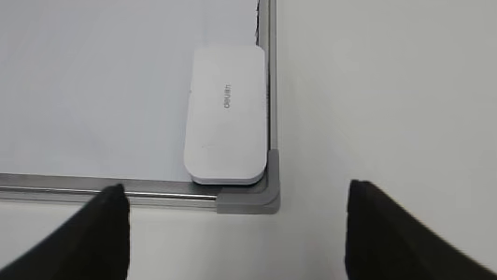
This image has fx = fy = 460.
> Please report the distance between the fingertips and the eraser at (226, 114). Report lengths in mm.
227 mm
